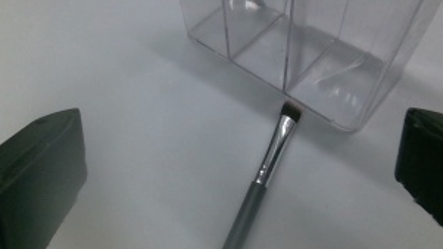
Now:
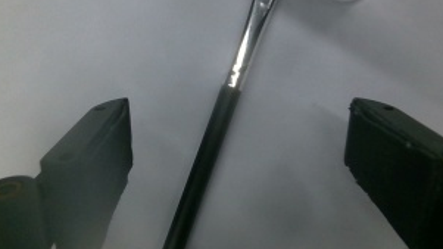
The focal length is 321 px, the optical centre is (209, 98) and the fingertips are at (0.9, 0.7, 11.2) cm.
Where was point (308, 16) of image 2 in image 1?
[319, 140]
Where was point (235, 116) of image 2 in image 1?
[261, 209]
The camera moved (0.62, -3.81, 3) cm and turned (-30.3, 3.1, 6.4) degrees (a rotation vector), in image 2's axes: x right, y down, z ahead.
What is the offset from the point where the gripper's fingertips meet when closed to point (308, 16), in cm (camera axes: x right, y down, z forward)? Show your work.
Match in image 1: (319, 140)
Lens distortion: small
Without the rotation = (319, 140) rotated by (30.3, -3.1, -6.4) degrees = (302, -49)
Disparity in y = -49 - 16 = -65 px
Pixels from centre = -49 - 98 = -147 px
Depth = (focal length * move down - pixels from centre * move ahead) / disparity = (321 * (-3.81) - (-147) * 3) / (-65) = (-1223.01 - (-441)) / (-65) = -782.01 / (-65) = 12.0 cm
Right of the camera = (x - centre x) * depth / focal length = (308 - 209) * 12.0 / 321 = 3.7 cm
Down from the camera = (y - centre y) * depth / focal length = (16 - 98) * 12.0 / 321 = -3.1 cm
From the fingertips = (right, down, depth) - fingertips = (3.7, -3.1, 12.0) - (0.9, 0.7, 11.2) = (2.8, -3.8, 0.8) cm
Between the fingers? no
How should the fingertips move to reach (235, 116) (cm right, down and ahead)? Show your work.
Match in image 1: (261, 209)
Lens distortion: small
Without the rotation = (261, 209) rotated by (30.3, -3.1, -6.4) degrees = (244, 29)
Disparity in y = 29 - 116 = -87 px
Pixels from centre = 29 - 98 = -69 px
Depth = (focal length * move down - pixels from centre * move ahead) / disparity = (321 * (-3.81) - (-69) * 3) / (-87) = (-1223.01 - (-207)) / (-87) = -1016.01 / (-87) = 11.7 cm
Right of the camera = (x - centre x) * depth / focal length = (235 - 209) * 11.7 / 321 = 0.9 cm
Down from the camera = (y - centre y) * depth / focal length = (116 - 98) * 11.7 / 321 = 0.7 cm
From the fingertips = (right, down, depth) - fingertips = (0.9, 0.7, 11.7) - (0.9, 0.7, 11.2) = (0.0, 0.0, 0.5) cm
Between the fingers? yes
